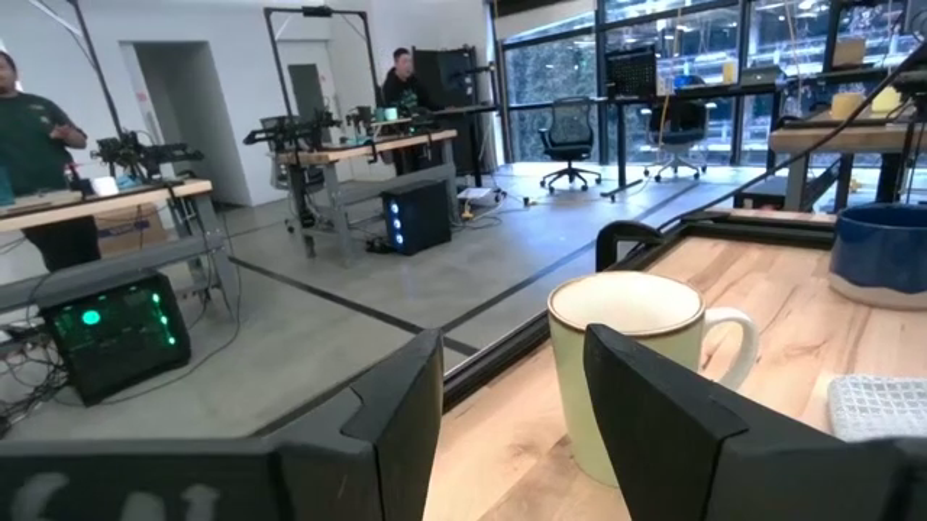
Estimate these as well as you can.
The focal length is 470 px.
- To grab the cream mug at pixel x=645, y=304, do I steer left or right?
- Right
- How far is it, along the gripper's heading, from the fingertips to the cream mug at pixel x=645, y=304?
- 6.4 inches
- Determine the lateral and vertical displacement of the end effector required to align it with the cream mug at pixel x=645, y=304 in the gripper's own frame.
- Right by 3.8 inches, then down by 2.5 inches
